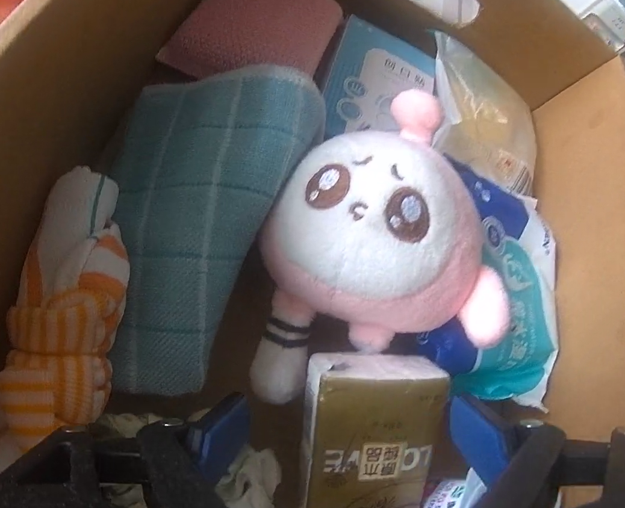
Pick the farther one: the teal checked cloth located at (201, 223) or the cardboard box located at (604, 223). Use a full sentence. Of the two, the teal checked cloth located at (201, 223) and the cardboard box located at (604, 223), the farther is the cardboard box.
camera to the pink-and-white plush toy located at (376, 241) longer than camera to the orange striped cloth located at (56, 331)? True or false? true
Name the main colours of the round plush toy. Pink and white
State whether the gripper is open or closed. Open
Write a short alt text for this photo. A robot gripper reaches into a cardboard box holding a plush toy, folded cloths and packaged goods.
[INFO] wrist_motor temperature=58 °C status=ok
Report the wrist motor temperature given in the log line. The log line gives the wrist motor temperature as 58 °C.
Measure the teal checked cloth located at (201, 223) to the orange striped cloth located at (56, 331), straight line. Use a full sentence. The direct distance between the teal checked cloth located at (201, 223) and the orange striped cloth located at (56, 331) works out to 67 millimetres.
